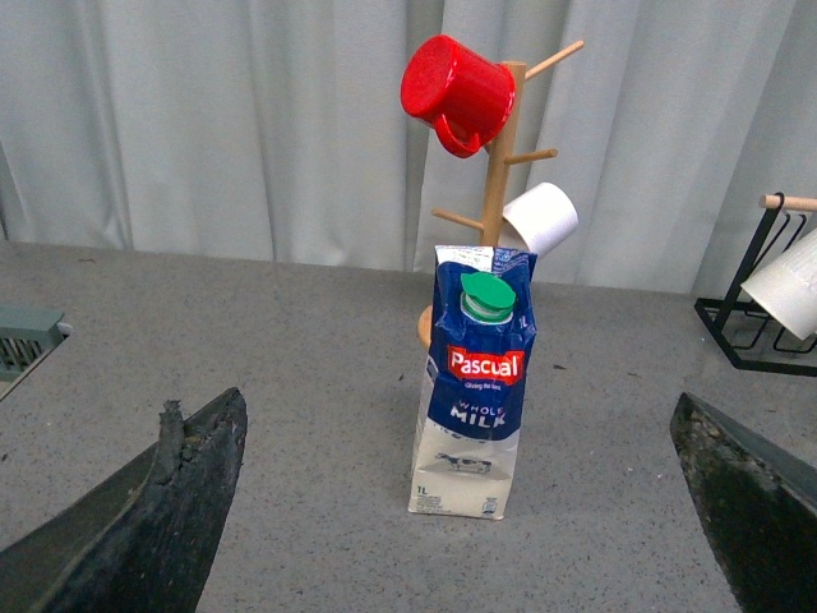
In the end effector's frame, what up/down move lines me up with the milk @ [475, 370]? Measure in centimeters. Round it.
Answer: Go 11 cm down.
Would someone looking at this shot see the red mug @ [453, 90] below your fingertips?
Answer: No.
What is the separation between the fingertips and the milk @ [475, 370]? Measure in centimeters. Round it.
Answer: I estimate 20 cm.
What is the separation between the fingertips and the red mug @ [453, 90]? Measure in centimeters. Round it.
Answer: I estimate 35 cm.
